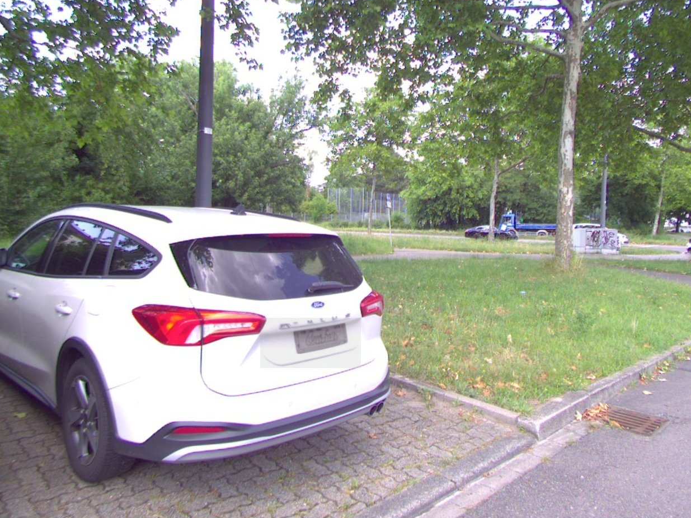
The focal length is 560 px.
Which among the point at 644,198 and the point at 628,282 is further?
the point at 644,198

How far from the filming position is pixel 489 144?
17746 mm

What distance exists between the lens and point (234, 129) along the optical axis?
25.4 metres

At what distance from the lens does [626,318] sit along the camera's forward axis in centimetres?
768

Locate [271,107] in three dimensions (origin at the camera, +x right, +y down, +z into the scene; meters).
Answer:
(-3.61, -7.15, 26.68)

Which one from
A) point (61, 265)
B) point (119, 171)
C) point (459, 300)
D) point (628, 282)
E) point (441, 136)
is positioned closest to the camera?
point (61, 265)

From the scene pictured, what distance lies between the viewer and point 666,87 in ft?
56.2

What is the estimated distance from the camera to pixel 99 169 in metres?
22.6

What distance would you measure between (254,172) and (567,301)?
20052 millimetres

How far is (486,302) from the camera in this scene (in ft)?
26.1

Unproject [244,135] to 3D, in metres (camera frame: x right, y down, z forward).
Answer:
(-4.75, -5.60, 25.71)

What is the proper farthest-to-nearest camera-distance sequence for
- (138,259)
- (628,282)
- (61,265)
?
(628,282) → (61,265) → (138,259)

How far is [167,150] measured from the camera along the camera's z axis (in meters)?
26.8

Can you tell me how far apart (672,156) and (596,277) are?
53.4m

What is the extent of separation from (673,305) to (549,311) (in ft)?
9.61

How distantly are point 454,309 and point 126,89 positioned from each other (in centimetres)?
830

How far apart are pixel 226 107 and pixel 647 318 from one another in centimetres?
2336

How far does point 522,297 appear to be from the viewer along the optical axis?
905 cm

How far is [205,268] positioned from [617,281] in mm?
10609

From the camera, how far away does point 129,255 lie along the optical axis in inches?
125

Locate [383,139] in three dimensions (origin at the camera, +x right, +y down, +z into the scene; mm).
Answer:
(3014, -9226, 43749)

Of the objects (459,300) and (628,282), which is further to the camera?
(628,282)

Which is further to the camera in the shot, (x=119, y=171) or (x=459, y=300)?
(x=119, y=171)
